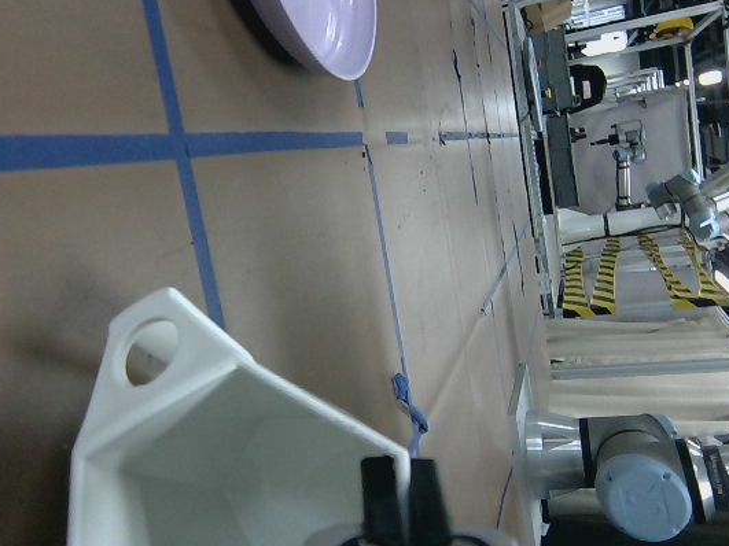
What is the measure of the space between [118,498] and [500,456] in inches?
30.60

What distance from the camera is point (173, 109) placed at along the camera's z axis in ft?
0.800

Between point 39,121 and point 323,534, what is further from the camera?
point 39,121

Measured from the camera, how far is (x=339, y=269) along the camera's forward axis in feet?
1.281

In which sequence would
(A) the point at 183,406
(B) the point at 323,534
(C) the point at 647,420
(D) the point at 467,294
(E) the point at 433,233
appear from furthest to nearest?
(C) the point at 647,420 → (D) the point at 467,294 → (E) the point at 433,233 → (A) the point at 183,406 → (B) the point at 323,534

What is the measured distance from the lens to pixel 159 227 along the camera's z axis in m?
0.229

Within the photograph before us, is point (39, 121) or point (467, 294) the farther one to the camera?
point (467, 294)

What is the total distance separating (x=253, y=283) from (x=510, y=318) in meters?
0.919

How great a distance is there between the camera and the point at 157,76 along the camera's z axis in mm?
236

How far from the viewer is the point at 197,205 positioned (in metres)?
0.253

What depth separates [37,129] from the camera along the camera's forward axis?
0.180 m

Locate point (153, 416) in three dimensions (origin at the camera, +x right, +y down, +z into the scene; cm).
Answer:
(-5.6, 3.8, 16.9)

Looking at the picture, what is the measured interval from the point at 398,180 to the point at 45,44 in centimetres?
37.5

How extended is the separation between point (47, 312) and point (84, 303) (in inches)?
0.56

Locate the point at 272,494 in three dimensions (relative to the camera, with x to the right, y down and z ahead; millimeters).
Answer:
(-27, 65, 188)

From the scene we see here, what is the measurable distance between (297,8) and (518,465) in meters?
0.832

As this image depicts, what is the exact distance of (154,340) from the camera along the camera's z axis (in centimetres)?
19.1

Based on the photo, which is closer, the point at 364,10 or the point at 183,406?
the point at 183,406

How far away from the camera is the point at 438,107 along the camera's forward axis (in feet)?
2.424

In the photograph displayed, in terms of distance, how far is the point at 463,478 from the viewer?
2.144 feet

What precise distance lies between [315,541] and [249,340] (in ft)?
0.488

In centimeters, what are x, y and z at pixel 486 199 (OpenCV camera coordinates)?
(20.1, -12.1, 104.6)

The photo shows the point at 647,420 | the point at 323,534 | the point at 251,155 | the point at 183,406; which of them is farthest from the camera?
the point at 647,420
